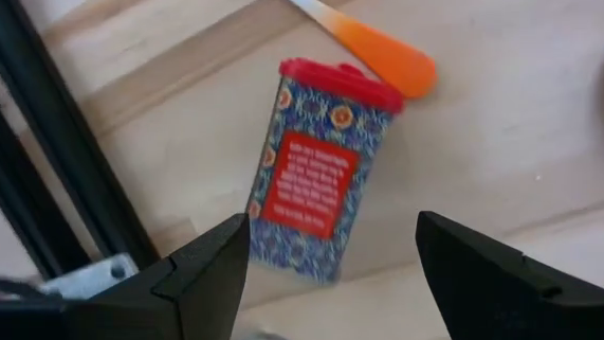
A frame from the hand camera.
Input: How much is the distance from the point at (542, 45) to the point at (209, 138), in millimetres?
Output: They're about 176 mm apart.
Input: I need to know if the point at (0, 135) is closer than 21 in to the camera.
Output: Yes
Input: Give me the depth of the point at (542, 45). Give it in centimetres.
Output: I'd say 15.7 cm.
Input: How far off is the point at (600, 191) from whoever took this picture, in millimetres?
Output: 169 mm or so.
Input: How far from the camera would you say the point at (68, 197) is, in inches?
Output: I'd estimate 8.8 in.
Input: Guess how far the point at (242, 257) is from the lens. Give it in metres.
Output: 0.097 m, roughly.
